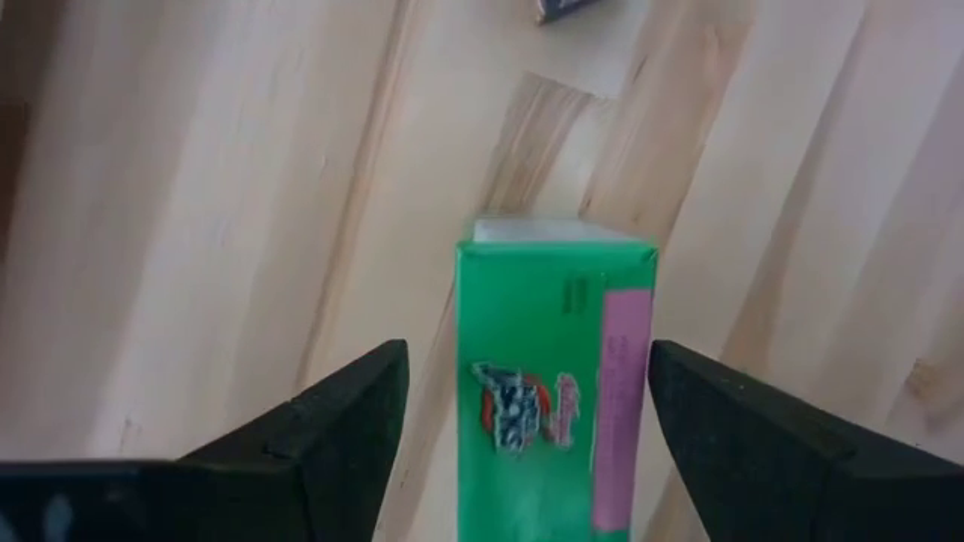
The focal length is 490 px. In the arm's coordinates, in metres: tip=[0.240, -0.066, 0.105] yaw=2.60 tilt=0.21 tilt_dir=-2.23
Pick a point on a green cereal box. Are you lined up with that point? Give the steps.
Green cereal box: pixel (558, 375)
Spot straight below the gripper: (531, 360)
Offset right in the image ≈ 0.005 m
Offset up in the image ≈ -0.002 m
Image right, in the arm's axes = (cos(yaw), sin(yaw)) = (cos(2.60), sin(2.60)) = (-0.857, 0.516)
Image up, in the arm's axes = (-sin(yaw), cos(yaw)) = (-0.516, -0.857)
Move = offset right * image right + offset up * image up = 0.005 * (-0.857, 0.516) + (-0.002) * (-0.516, -0.857) = (-0.003, 0.004) m
Target = tip + move = (0.240, -0.066) + (-0.003, 0.004) = (0.237, -0.062) m
Distance to move = sqrt((-0.003)^2 + 0.004^2) = 0.005 m
Lined up (within 0.02 m)? 0.005 < 0.02, so yes
